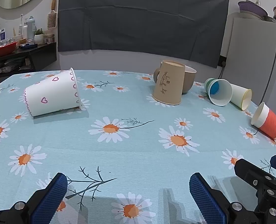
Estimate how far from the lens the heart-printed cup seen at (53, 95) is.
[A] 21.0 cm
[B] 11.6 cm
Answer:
A
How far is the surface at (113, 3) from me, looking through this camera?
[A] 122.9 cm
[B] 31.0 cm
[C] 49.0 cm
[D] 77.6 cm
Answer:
D
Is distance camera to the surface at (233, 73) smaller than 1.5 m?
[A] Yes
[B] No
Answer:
A
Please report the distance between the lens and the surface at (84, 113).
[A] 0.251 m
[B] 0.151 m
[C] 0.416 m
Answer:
A
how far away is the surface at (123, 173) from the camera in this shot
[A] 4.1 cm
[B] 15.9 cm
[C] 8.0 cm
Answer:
B
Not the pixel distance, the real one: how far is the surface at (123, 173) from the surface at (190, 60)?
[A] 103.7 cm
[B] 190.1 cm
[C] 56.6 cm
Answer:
A
